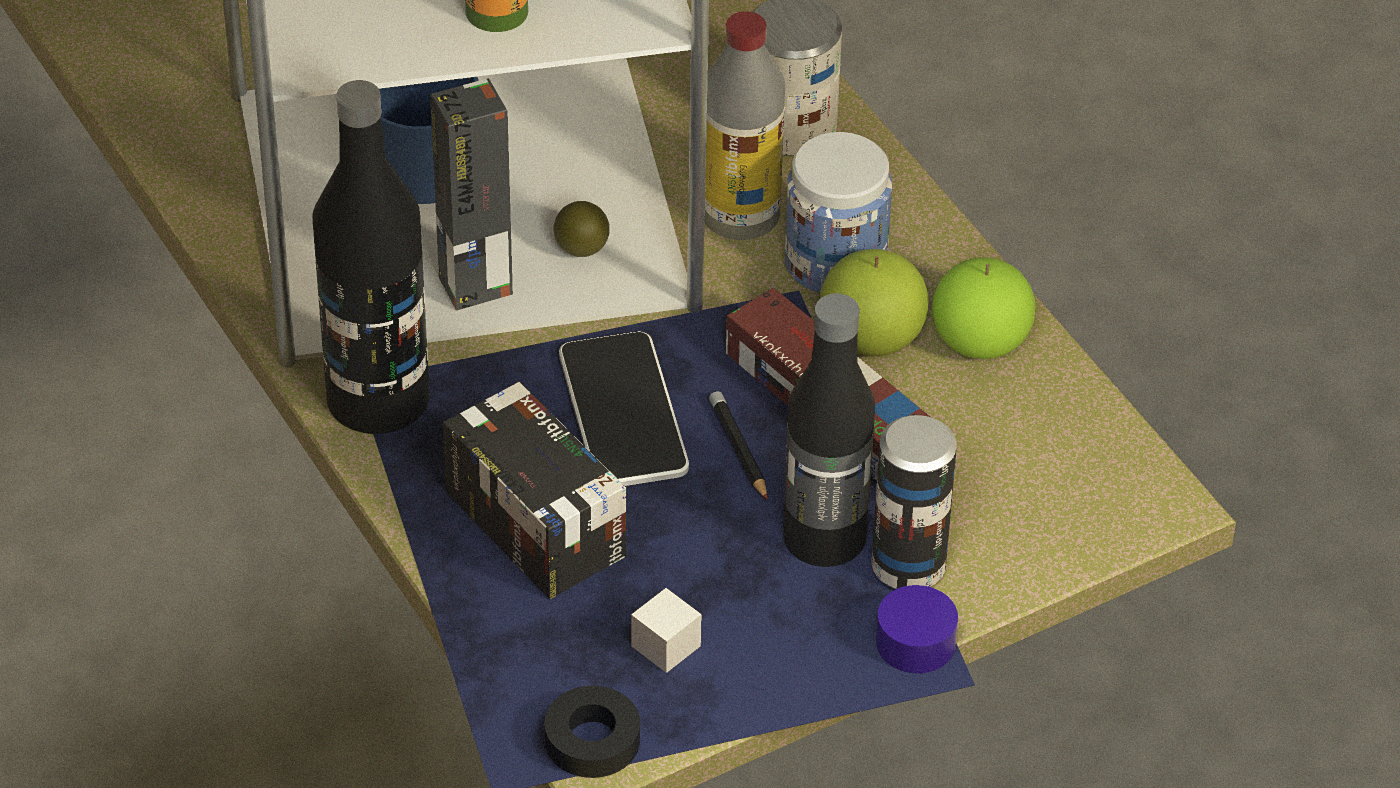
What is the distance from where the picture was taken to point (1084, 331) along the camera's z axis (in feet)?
13.390

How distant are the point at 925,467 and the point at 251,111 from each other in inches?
28.20

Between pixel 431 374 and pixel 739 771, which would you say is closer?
pixel 431 374

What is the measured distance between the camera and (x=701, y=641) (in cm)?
279.4

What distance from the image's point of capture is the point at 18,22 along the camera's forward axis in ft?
10.679

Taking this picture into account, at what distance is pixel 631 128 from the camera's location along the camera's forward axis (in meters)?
3.147

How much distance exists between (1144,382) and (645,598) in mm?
1317

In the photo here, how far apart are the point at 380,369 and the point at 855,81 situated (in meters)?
1.549

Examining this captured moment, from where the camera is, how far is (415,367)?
289.6 centimetres

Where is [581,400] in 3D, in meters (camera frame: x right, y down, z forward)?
(-0.087, 0.005, 2.940)

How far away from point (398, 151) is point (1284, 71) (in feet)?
5.217

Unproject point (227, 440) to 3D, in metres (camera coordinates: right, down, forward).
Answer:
(-0.469, 0.046, 3.961)

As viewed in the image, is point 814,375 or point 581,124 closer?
point 814,375

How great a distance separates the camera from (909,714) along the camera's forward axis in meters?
3.734

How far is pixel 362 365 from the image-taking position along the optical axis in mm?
2873

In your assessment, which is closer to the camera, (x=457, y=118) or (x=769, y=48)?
(x=457, y=118)

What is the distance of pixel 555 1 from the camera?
2.855m

